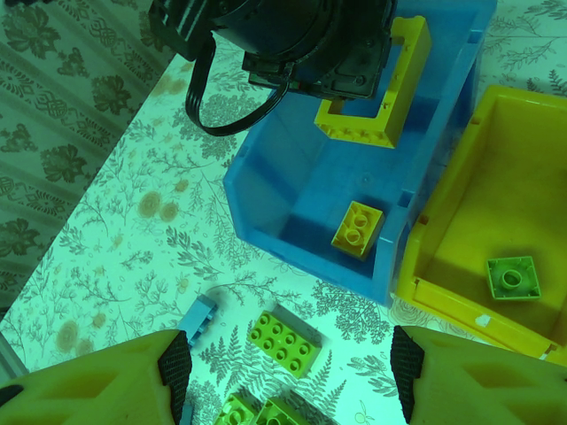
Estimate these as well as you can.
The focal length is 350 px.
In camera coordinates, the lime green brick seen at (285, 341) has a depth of three hundred fifteen millimetres.
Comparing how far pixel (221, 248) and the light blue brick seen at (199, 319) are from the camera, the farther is pixel (221, 248).
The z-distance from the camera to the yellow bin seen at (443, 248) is three hundred ten millimetres.
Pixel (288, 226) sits three hundred seventy-nine millimetres from the camera.
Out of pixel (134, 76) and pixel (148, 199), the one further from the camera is pixel (134, 76).
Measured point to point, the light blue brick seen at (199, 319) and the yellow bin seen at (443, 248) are two hundred forty-six millimetres apart.
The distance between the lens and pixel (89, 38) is five hundred thirty-one millimetres.
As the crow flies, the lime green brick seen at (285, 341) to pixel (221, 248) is one hundred forty-one millimetres.
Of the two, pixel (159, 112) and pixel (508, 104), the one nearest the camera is pixel (508, 104).
